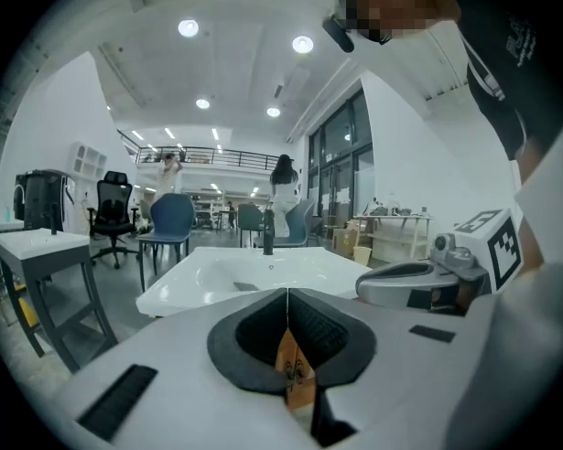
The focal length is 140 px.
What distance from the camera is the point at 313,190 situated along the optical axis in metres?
5.220

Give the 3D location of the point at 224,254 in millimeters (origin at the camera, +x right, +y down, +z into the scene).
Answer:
(-218, 115, 508)

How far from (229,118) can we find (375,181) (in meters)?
5.911

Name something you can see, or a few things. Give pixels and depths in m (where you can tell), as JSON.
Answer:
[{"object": "person", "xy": [285, 183]}, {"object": "black office chair", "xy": [113, 206]}, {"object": "blue chair", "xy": [172, 218], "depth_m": 1.119}]

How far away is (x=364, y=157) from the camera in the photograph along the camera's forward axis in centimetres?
298.7

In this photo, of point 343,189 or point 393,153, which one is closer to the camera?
point 393,153

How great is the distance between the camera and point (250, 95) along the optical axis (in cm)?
380.1

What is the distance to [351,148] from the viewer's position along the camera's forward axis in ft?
10.566

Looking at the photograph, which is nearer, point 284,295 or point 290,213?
point 284,295

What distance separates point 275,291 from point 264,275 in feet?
1.266

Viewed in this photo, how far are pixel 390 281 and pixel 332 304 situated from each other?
7.9cm

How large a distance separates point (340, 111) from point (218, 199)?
578.1 centimetres

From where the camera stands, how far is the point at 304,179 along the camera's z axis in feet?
17.897

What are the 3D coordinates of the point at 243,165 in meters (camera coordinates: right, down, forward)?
(-1.662, -2.628, 5.682)

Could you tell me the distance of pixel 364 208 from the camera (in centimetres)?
304.1

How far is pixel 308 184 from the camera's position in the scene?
549.9cm

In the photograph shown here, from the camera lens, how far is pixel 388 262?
183.5cm

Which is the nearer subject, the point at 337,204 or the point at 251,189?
the point at 337,204
